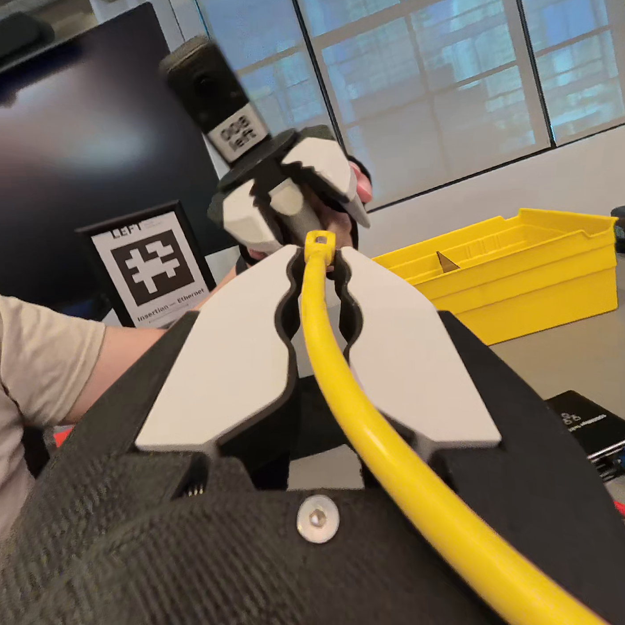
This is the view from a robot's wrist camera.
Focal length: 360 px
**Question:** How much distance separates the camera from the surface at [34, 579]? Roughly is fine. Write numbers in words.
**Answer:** five centimetres

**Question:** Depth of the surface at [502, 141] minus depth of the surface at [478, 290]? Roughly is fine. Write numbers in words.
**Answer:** two hundred twenty-three centimetres

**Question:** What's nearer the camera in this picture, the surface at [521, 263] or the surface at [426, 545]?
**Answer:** the surface at [426, 545]

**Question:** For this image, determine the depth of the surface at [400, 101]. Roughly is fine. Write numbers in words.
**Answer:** two hundred fifty-nine centimetres

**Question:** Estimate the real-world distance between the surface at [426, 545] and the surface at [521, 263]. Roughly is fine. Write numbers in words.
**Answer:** thirty-eight centimetres

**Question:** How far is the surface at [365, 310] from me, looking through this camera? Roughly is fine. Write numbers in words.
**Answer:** ten centimetres

